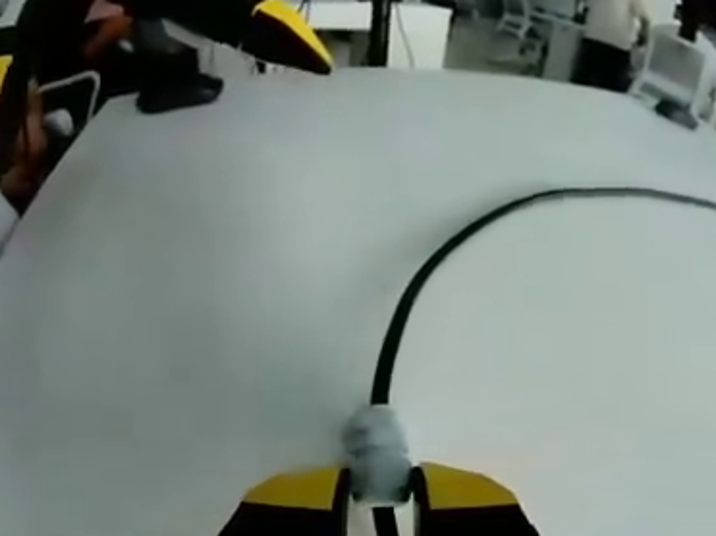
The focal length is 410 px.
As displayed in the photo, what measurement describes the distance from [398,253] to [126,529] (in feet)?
0.60

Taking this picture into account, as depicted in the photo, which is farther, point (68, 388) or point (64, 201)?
point (64, 201)

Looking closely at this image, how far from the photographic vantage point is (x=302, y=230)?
0.755 ft

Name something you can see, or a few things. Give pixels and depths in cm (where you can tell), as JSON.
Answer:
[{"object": "gland", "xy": [381, 454], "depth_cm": 10.8}, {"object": "cable", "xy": [464, 234]}]

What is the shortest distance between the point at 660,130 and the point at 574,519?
2.112 feet

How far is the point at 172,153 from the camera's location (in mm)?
305

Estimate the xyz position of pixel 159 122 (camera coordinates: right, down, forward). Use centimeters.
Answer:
(-20.1, -14.7, 36.0)

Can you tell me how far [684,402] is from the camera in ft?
0.48

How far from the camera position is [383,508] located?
3.98 inches

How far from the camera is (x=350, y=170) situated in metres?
0.29

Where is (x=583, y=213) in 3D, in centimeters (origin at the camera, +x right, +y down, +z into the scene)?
(16.6, -4.1, 26.7)

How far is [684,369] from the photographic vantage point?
0.16 meters

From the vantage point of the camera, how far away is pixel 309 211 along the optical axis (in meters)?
0.24

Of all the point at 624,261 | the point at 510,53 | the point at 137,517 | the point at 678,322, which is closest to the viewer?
the point at 137,517

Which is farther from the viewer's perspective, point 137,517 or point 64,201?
point 64,201

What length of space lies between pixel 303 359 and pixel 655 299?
0.20m

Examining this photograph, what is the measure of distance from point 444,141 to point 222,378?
0.27 metres

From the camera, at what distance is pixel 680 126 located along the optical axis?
0.56m
